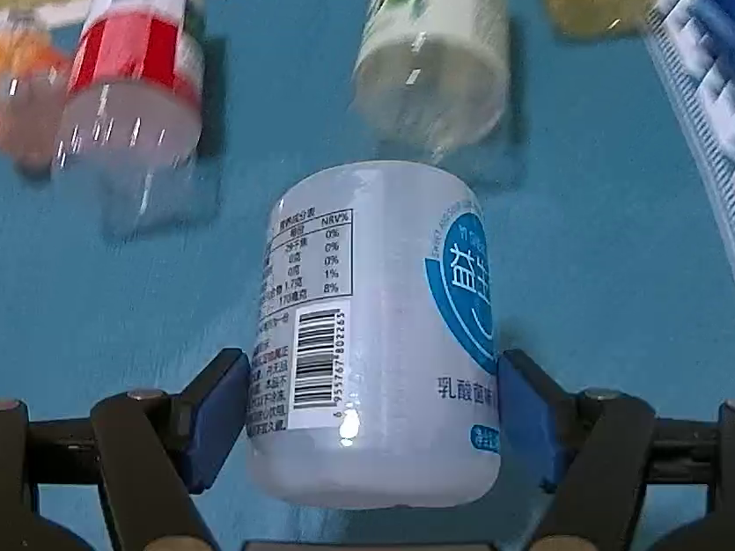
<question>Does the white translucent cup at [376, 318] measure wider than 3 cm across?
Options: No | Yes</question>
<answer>Yes</answer>
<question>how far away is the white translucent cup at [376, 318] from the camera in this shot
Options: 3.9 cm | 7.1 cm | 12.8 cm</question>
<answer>12.8 cm</answer>
